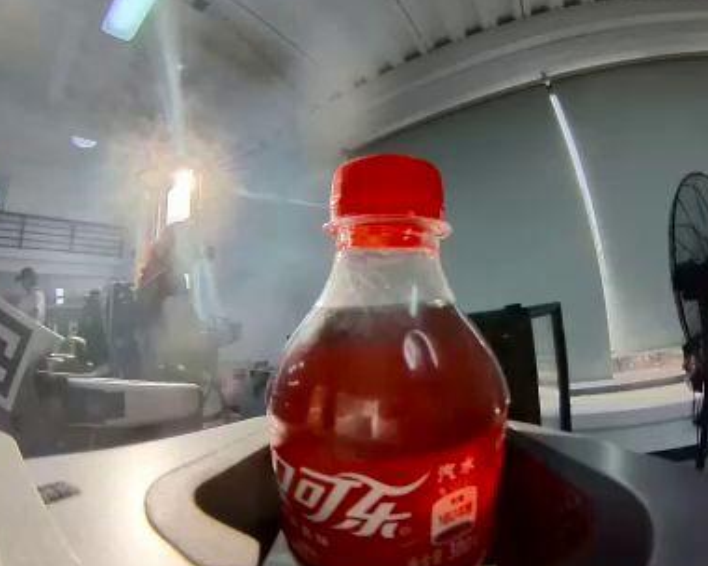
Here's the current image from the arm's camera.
Which has the lower depth value, point (503, 267) or point (360, 149)? point (503, 267)
Report the depth value at point (576, 429). (Unit: inches) Number only. 45.7
Next, the distance between point (606, 110) and point (360, 149). (Unit: inches) Number only. 79.4
Along the viewing direction, how far away is point (628, 434)? (Unit: inches) Number only. 38.5
What's the distance from my viewpoint to point (533, 326)? (Unit: inches) Number only. 39.6
In this picture, how far from the camera is point (606, 110)? (Unit: inches) Number only. 49.0
I need to know if point (630, 293) is closer than 32 inches to the camera. nope
